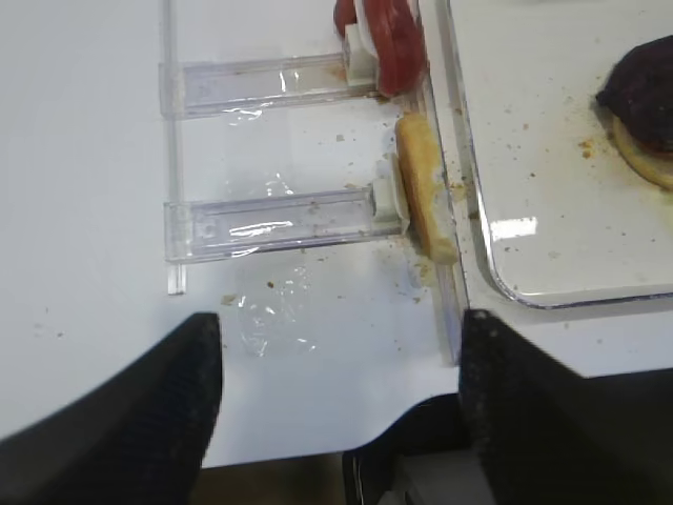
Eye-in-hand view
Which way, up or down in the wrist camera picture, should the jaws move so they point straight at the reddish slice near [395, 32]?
Up.
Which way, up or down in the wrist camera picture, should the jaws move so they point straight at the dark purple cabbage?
Up.
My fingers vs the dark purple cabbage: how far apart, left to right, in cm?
Right by 18.6 centimeters.
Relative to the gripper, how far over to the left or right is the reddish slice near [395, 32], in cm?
Right by 3.7 centimeters.
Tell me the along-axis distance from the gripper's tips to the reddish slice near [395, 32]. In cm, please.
23.2 centimeters.
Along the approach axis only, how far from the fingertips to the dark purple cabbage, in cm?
22.5 centimeters.
